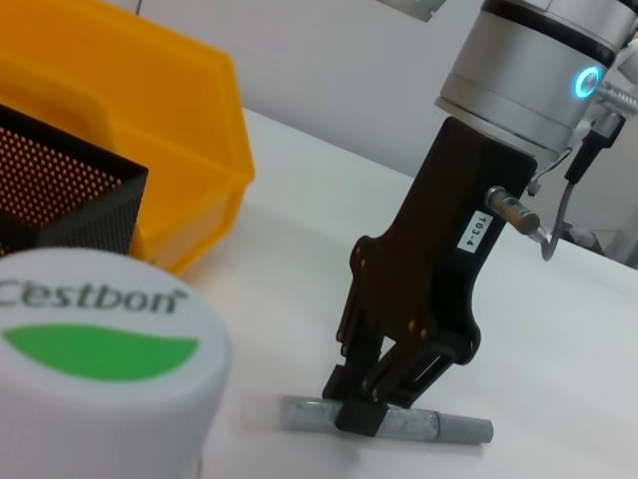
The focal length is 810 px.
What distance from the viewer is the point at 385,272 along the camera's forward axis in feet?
1.15

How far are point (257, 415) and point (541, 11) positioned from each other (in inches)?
8.39

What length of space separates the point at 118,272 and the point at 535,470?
1.157 ft

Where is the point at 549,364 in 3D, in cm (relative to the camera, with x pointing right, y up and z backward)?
(14.5, -7.8, -51.3)

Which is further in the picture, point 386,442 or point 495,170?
point 386,442

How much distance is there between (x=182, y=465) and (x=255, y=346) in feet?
1.09

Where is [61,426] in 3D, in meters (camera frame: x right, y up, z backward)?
(-0.025, -0.018, -0.081)

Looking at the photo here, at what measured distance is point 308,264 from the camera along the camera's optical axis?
525 millimetres

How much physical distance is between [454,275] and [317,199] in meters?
0.31

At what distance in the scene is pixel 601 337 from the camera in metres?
0.57

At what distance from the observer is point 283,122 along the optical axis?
802 mm

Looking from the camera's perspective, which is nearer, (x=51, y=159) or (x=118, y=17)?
(x=51, y=159)

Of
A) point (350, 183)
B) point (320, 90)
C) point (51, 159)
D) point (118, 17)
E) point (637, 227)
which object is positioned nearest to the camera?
point (51, 159)

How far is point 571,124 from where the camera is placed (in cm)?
32.1

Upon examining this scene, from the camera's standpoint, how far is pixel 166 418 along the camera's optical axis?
0.09m

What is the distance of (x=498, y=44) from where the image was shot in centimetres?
31.5

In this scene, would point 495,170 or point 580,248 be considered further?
point 580,248

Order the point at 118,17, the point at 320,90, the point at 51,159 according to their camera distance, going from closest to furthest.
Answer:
the point at 51,159, the point at 118,17, the point at 320,90

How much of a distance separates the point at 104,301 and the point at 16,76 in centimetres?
26.5

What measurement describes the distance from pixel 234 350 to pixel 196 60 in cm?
16.0

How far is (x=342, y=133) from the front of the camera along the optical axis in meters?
0.79

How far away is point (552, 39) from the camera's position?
12.06 inches

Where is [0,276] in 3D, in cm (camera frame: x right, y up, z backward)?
(-3.6, -0.4, -9.3)
